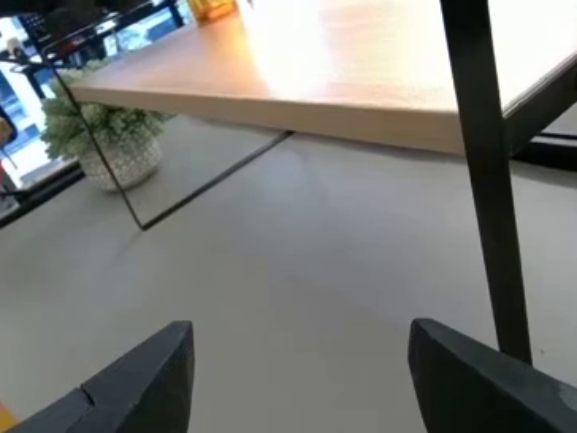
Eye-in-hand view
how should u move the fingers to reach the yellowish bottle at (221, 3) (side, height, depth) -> Left by 0.048 m; up by 0.105 m; forward by 0.373 m
